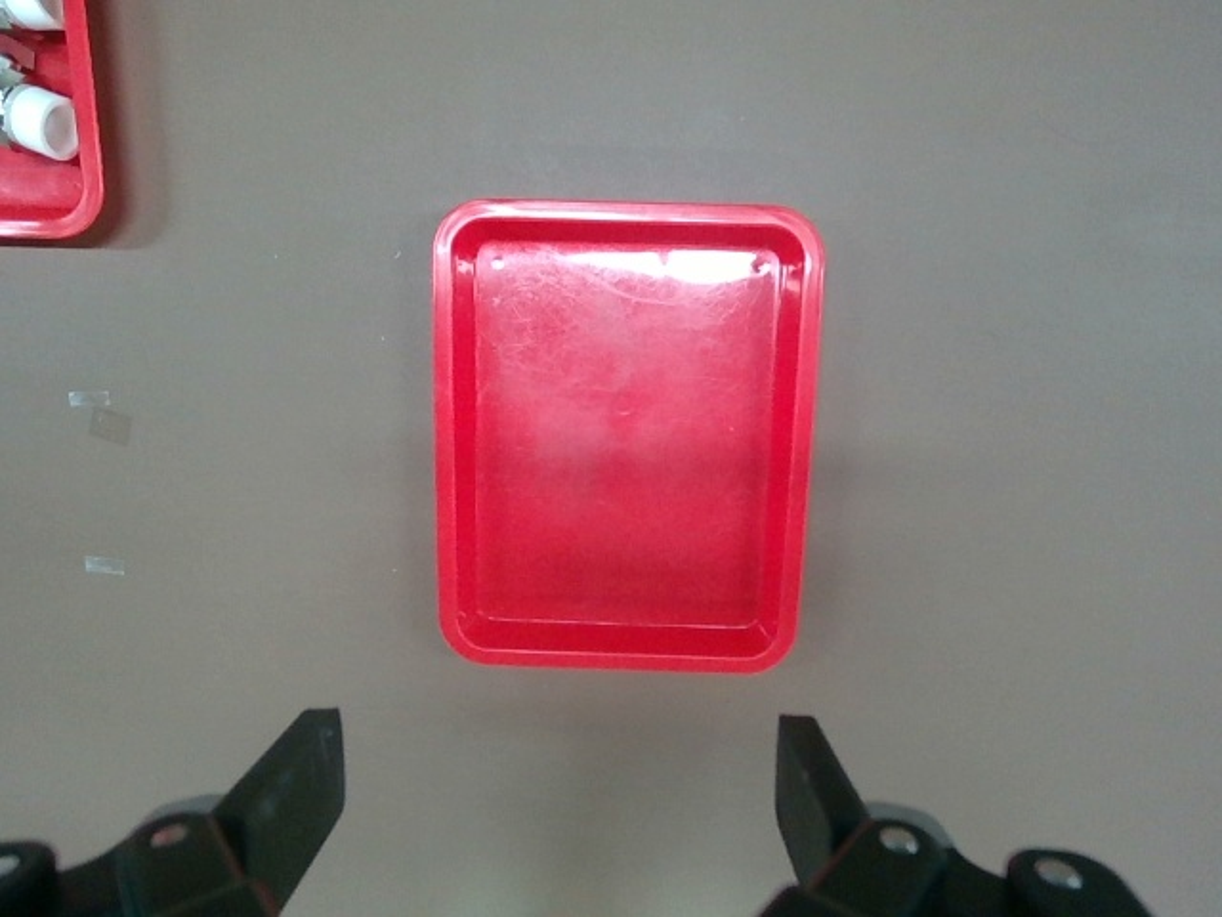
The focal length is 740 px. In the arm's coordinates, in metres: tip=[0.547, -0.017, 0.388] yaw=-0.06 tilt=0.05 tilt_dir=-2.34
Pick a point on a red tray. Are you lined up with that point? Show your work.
Red tray: pixel (631, 436)
Going straight down, the gripper lands at: (613, 461)
Error right in the picture ≈ 0.014 m
Error up in the picture ≈ 0.019 m
Picture right, in the arm's axes = (cos(yaw), sin(yaw)) = (cos(-0.06), sin(-0.06)) = (0.998, -0.060)
Picture up, in the arm's axes = (-sin(yaw), cos(yaw)) = (0.060, 0.998)
Move = error right * picture right + error up * picture up = 0.014 * (0.998, -0.060) + 0.019 * (0.060, 0.998) = (0.015, 0.018) m
New position = tip + move = (0.547, -0.017) + (0.015, 0.018) = (0.562, 0.001) m
Distance to move = sqrt(0.015^2 + 0.018^2) = 0.023 m
Lined up (within 0.02 m)? 0.023 >= 0.02, so no
